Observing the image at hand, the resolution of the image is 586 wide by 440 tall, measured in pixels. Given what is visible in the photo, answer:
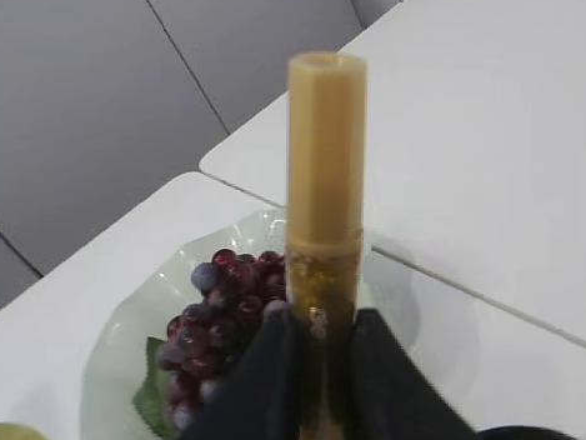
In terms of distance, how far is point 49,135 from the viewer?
3.349ft

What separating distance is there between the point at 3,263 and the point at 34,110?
0.25 metres

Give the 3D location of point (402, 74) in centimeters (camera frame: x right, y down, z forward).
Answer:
(13.1, -17.3, 71.7)

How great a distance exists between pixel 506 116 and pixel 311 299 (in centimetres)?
49.6

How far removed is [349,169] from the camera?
0.10m

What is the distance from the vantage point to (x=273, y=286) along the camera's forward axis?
16.68 inches

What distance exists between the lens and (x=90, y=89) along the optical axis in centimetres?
104.1

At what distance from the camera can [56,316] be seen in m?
0.64

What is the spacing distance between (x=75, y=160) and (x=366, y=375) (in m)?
1.04

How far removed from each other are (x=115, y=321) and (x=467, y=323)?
260 millimetres

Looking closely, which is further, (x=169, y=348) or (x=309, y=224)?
(x=169, y=348)

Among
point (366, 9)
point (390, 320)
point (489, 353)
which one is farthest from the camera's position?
point (366, 9)

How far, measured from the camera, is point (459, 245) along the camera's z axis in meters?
0.45

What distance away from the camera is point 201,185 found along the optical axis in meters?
0.72

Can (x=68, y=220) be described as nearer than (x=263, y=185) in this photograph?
No

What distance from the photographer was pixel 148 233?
2.275 feet

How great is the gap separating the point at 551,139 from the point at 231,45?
2.616ft

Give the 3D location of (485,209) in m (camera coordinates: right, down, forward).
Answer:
(0.149, -0.008, 0.470)

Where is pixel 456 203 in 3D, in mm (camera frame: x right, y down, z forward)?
(133, -14, 492)

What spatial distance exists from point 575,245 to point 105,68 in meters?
0.86

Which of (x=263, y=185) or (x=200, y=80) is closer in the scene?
(x=263, y=185)

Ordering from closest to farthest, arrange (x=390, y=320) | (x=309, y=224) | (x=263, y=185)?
(x=309, y=224) < (x=390, y=320) < (x=263, y=185)

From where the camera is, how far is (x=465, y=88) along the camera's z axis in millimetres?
625
